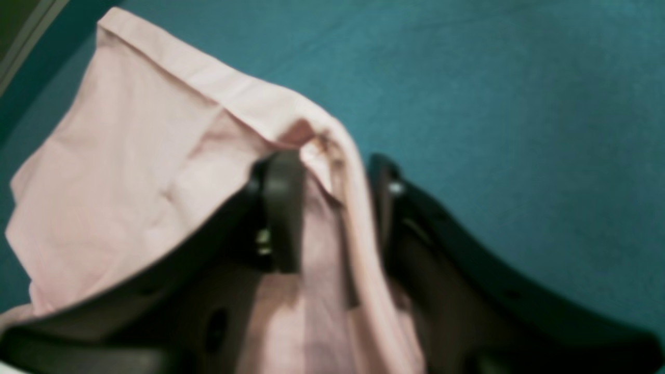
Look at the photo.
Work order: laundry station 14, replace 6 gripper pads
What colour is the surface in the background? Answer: Dark teal
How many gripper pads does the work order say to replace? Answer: 6 gripper pads
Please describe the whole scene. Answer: A pale pink piece of fabric lies rumpled on a dark teal surface, with a raised fold running down towards the bottom of the view. Two dark, blurry gripper fingers reach in from the bottom corners, one on each side of the fold.
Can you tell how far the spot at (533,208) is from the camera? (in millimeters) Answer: Around 94mm.
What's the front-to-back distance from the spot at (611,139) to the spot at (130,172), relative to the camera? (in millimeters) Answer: Around 76mm.
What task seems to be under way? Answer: Handling or folding a piece of fabric
